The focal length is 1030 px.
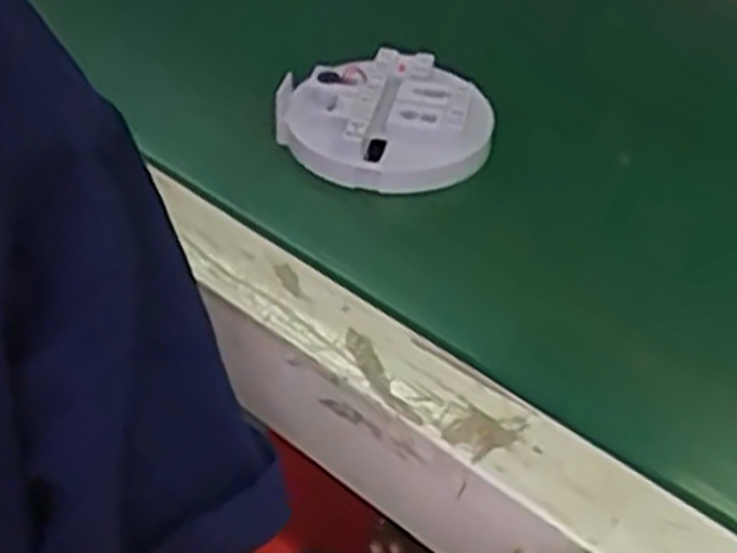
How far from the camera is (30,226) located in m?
0.236

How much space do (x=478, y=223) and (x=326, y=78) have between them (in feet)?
1.101

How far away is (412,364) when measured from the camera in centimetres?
38.6

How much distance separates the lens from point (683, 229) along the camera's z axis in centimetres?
95.6

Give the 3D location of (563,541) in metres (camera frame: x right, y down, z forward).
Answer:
(0.063, 0.086, 0.335)

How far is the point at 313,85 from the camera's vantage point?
1.697 ft

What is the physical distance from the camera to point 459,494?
1.185 feet

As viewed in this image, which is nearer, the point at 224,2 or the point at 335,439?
the point at 335,439

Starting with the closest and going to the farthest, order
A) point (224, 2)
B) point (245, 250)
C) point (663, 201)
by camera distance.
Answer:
point (245, 250) → point (224, 2) → point (663, 201)

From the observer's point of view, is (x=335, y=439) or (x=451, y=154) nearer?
(x=335, y=439)

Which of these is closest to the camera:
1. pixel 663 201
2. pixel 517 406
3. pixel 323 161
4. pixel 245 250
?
pixel 517 406

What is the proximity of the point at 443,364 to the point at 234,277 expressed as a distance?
9.8 cm

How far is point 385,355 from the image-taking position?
39.1 cm

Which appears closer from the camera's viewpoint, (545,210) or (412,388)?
(412,388)

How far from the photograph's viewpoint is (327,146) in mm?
480

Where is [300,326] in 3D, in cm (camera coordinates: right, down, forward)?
(-2.7, 2.0, 40.6)

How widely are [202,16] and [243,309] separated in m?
0.280

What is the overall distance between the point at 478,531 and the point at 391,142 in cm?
20.0

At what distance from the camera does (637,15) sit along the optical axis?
2.221 ft

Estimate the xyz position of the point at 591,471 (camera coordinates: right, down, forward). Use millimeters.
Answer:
(76, 66, 351)

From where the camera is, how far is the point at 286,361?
15.88 inches

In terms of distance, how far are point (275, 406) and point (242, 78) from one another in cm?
26.3

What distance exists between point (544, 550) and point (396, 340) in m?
0.097
